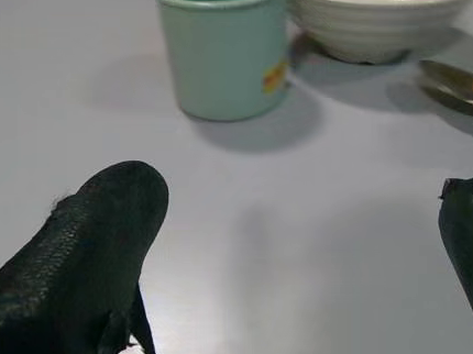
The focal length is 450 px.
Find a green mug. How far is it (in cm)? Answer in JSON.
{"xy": [224, 35], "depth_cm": 26.5}
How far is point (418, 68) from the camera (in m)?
0.346
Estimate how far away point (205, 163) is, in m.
0.274
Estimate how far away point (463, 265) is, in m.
0.091
